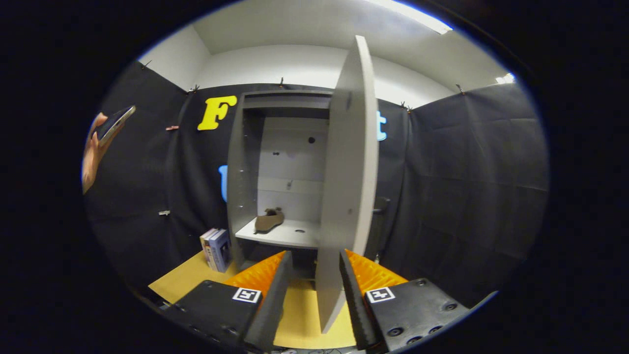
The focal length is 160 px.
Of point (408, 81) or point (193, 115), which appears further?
point (408, 81)

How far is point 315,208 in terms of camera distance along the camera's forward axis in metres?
0.823

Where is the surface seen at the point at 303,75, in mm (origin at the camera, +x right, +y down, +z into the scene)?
(-112, -993, 1014)

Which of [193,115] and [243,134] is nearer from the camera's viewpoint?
[243,134]

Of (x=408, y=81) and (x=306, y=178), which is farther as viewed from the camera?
(x=408, y=81)

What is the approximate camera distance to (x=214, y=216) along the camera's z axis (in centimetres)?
92.3

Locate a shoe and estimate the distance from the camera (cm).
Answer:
[269, 220], 62.8 cm

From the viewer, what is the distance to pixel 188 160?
0.839 metres

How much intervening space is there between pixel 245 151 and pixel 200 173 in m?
0.563

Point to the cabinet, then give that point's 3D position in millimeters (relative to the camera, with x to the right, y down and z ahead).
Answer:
[245,162], at (-303, -101, 628)

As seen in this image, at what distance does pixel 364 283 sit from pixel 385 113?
136.4 cm

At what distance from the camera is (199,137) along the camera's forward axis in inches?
34.36

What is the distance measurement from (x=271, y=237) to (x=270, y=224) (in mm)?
69

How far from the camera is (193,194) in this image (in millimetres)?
859

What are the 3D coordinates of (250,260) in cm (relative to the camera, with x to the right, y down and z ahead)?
(-32.6, 42.7, 64.7)

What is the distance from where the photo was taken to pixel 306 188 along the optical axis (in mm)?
812

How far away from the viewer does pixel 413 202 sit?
110.7cm

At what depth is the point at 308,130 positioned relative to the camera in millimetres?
783

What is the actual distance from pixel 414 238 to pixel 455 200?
495 millimetres
